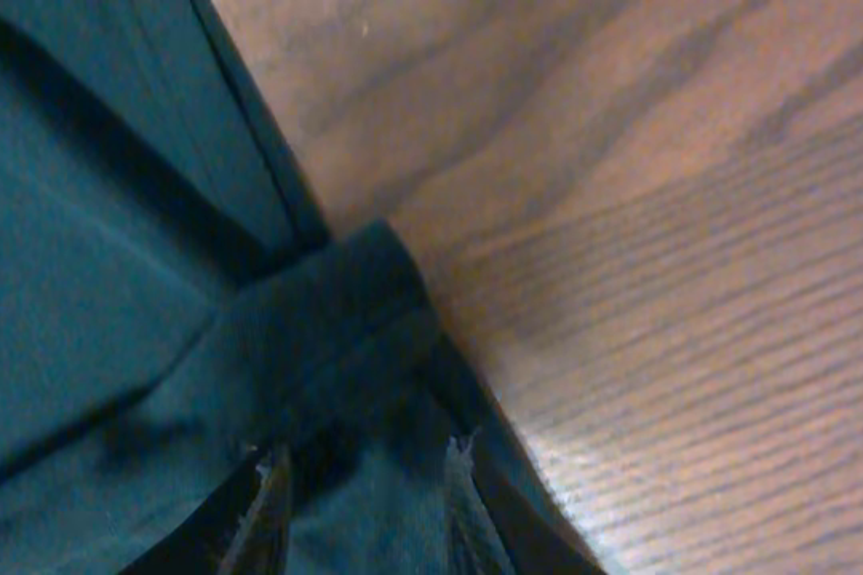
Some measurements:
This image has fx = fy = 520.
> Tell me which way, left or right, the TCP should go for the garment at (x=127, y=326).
left
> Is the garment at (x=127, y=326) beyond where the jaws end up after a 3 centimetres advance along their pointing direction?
Yes.
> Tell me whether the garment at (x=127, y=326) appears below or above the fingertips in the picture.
Above.
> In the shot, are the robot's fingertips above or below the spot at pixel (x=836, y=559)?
Above.
